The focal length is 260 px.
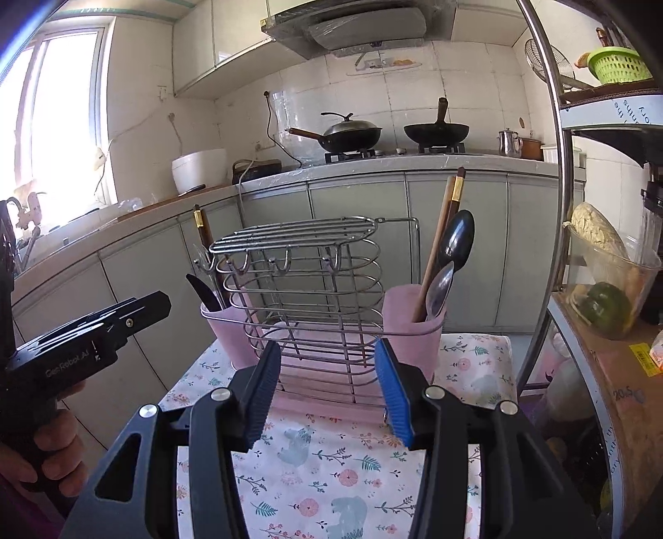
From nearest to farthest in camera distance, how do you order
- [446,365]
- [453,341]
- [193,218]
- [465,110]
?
[446,365], [453,341], [193,218], [465,110]

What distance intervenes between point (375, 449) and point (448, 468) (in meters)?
0.253

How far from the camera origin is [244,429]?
6.7cm

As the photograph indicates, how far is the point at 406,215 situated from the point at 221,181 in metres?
0.961

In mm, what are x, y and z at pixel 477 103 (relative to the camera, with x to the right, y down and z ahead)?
(817, -984, 973)

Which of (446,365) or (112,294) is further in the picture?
(112,294)

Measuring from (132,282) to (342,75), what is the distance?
1.511 m

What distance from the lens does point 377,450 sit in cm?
24.8

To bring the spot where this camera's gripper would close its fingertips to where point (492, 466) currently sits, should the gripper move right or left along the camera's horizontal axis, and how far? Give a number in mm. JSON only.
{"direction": "right", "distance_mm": 47}

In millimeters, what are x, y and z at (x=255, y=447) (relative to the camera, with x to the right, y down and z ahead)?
(-94, 209, 264)

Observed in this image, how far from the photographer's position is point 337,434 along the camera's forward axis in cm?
27.5

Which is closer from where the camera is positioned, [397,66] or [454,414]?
[454,414]

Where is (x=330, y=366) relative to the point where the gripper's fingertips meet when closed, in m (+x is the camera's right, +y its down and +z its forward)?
(-0.001, 0.083, 0.222)

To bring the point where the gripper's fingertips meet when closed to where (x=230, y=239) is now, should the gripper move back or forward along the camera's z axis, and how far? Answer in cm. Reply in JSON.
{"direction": "forward", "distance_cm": 11.0}

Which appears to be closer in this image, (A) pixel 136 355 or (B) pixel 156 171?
(A) pixel 136 355

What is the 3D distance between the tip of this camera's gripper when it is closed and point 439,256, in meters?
0.135

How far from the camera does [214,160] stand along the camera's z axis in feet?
3.668

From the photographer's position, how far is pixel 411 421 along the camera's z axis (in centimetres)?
6.9

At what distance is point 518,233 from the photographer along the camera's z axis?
0.765 m

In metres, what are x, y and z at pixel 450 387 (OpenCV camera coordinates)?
(0.166, 0.145, 0.303)

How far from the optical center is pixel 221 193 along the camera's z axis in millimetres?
1008

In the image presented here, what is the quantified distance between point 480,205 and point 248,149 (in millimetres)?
1519

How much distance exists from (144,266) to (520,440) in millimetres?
942

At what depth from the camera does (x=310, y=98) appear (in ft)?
4.189

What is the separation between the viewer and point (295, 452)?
0.257m

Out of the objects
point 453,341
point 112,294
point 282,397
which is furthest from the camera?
point 112,294

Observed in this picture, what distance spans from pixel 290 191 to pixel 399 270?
0.561 metres
